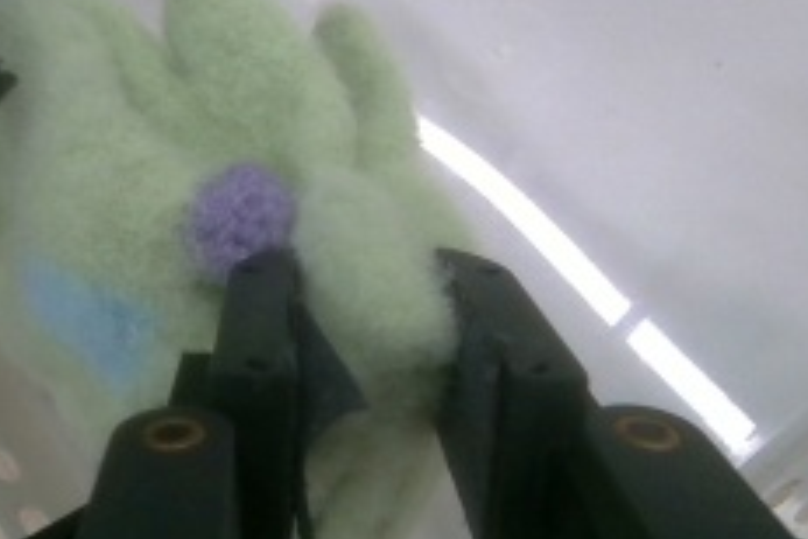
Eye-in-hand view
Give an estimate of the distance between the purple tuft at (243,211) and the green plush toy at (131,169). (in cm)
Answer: Approx. 1.5 centimeters.
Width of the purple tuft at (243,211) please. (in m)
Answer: Approx. 0.014 meters.
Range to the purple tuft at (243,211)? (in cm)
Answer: Approx. 9.4 centimeters.
